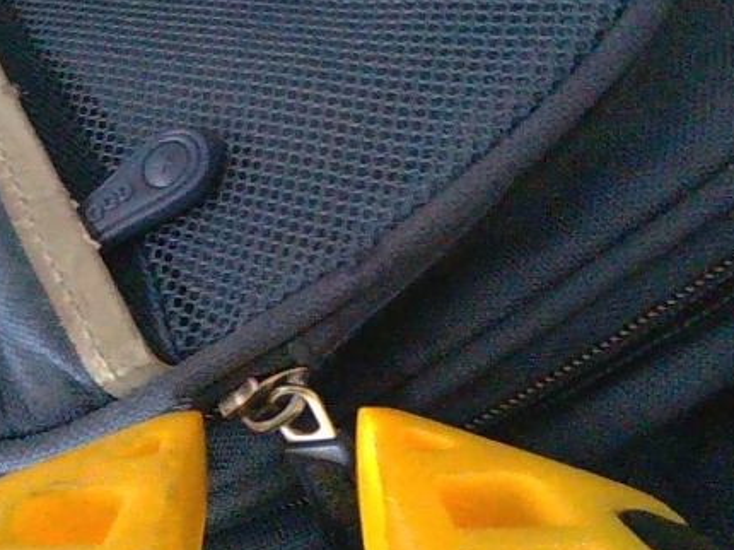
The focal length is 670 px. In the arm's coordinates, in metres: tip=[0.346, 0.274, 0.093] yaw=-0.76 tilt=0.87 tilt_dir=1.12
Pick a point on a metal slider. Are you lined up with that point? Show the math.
Metal slider: pixel (282, 403)
Where the gripper would land if it went straight down: (289, 443)
Offset right in the image ~ -0.001 m
Offset up in the image ~ 0.006 m
Image right, in the arm's axes = (cos(yaw), sin(yaw)) = (cos(-0.76), sin(-0.76)) = (0.725, -0.689)
Image up, in the arm's axes = (-sin(yaw), cos(yaw)) = (0.689, 0.725)
Move = offset right * image right + offset up * image up = -0.001 * (0.725, -0.689) + 0.006 * (0.689, 0.725) = (0.003, 0.005) m
New position = tip + move = (0.346, 0.274) + (0.003, 0.005) = (0.349, 0.279) m
Distance to move = sqrt(0.003**2 + 0.005**2) = 0.006 m
Lined up (within 0.02 m)? 0.006 < 0.02, so yes
